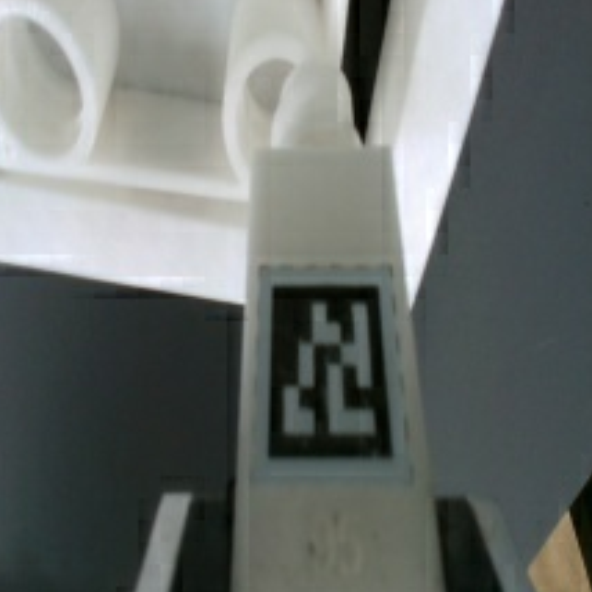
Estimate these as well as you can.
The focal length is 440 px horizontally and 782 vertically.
Estimate, in the real 3D scene, the distance from the surface at (438, 253) to the surface at (95, 424).

17.9 centimetres.

please estimate depth for the surface at (136, 159)

14.1 centimetres.

between the surface at (53, 432) and the surface at (438, 253) which is further from camera

The surface at (53, 432).

How far is the surface at (95, 424) from me, looking through this camera?

23.1 centimetres.

Estimate the camera's range to the surface at (206, 366).

21.6 centimetres.

What is the distance between the camera and the surface at (45, 438)?

23.5 centimetres.

Judge whether the surface at (208, 377) lies more than 50 centimetres away from the camera.

No.

How far from the surface at (136, 159) is the surface at (206, 366)?

8.8 centimetres.

